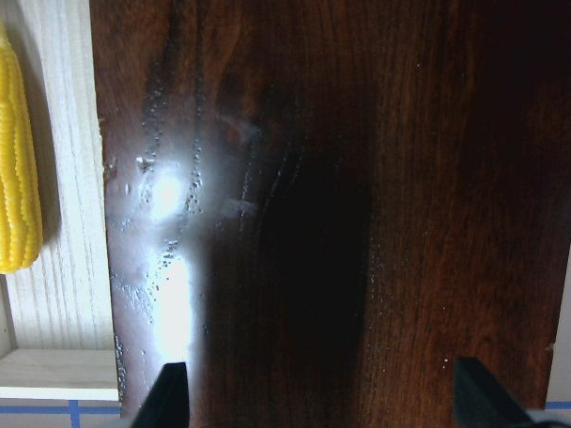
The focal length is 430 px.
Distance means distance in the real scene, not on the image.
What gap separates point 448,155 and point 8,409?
56.6 cm

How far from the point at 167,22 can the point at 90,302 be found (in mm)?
295

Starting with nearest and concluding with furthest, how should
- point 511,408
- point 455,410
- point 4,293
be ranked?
point 511,408
point 455,410
point 4,293

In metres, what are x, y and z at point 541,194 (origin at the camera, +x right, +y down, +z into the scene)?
(0.141, -0.011, 0.240)

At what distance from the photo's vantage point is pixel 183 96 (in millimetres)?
227

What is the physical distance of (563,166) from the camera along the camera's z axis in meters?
0.236

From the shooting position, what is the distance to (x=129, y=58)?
0.731 ft

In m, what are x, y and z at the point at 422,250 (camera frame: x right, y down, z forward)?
(0.078, 0.021, 0.247)

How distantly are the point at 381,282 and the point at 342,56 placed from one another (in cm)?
12.6

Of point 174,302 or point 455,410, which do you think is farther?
point 174,302

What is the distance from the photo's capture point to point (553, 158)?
0.235 m

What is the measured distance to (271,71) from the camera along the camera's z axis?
0.734 ft

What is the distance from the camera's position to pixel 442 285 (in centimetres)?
25.2

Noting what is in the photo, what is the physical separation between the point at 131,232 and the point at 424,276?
6.68 inches

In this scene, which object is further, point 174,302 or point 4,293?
point 4,293

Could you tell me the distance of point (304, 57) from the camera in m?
0.222

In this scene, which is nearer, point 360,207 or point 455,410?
point 455,410

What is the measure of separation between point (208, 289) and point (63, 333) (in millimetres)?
257

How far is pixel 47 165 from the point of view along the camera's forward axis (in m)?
0.362

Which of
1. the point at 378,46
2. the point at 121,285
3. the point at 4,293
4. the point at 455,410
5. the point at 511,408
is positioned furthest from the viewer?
the point at 4,293

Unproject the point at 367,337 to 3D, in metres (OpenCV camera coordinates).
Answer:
(0.049, 0.074, 0.259)

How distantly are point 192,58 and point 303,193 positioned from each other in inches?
3.60

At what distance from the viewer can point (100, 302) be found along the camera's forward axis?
41.3 centimetres
